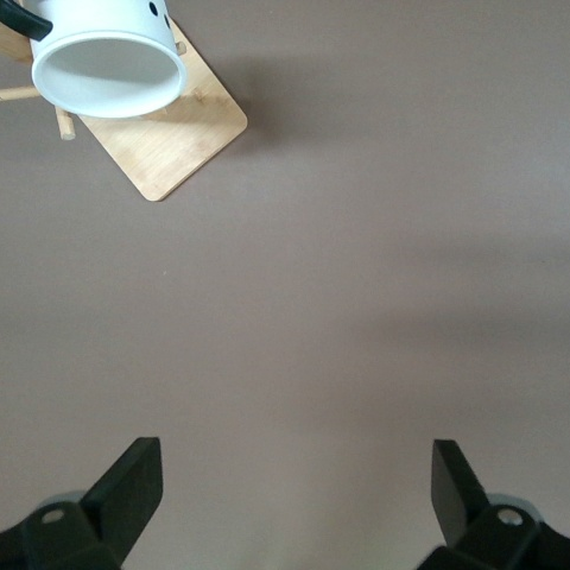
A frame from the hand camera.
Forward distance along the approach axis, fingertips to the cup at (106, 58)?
6.6in
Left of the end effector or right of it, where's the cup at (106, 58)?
left
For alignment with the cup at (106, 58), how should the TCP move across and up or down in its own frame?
left by 5.6in; up by 8.2in
